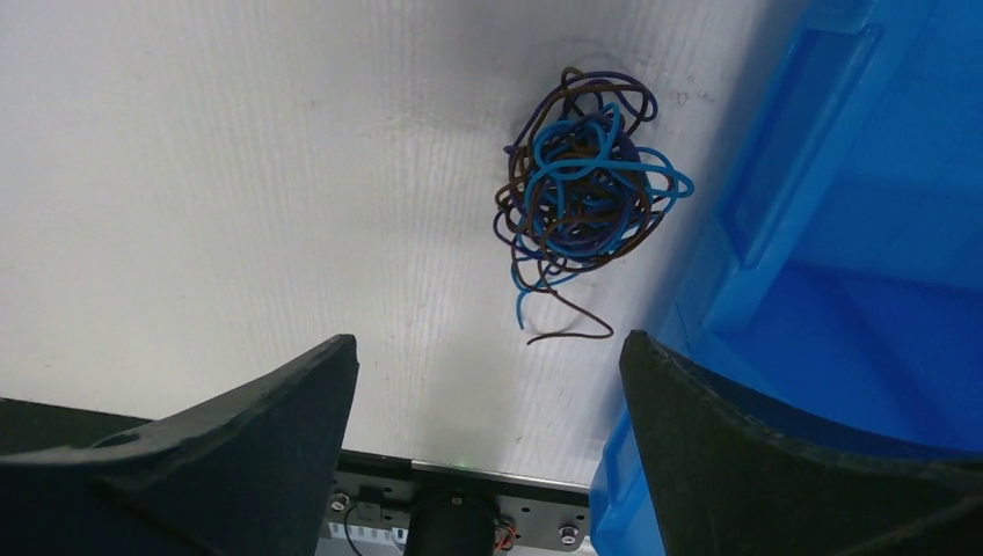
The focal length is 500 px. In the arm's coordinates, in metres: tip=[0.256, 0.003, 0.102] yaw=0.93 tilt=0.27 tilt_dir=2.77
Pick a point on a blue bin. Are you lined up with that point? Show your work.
Blue bin: pixel (828, 312)
Going straight down, the gripper lands at: (500, 203)
Gap right in the picture: about 0.135 m
Gap up in the picture: about -0.025 m
Picture right, in the arm's axes = (cos(yaw), sin(yaw)) = (cos(0.93), sin(0.93)) = (0.598, 0.802)
Picture up, in the arm's axes = (-sin(yaw), cos(yaw)) = (-0.802, 0.598)
Move = gap right * picture right + gap up * picture up = 0.135 * (0.598, 0.802) + (-0.025) * (-0.802, 0.598) = (0.101, 0.093) m
Goal = tip + move = (0.256, 0.003) + (0.101, 0.093) = (0.357, 0.096) m
Length of the move = sqrt(0.101^2 + 0.093^2) = 0.137 m
Lined up (within 0.02 m)? 0.137 >= 0.02, so no
